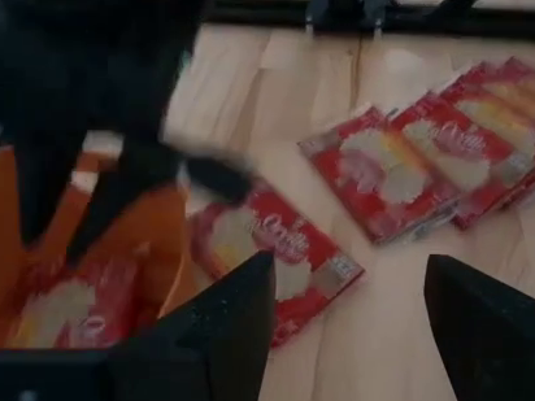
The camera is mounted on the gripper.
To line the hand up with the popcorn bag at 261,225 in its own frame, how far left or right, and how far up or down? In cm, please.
left: 6.6 cm; down: 10.6 cm
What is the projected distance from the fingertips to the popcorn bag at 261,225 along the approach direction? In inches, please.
11.0 in
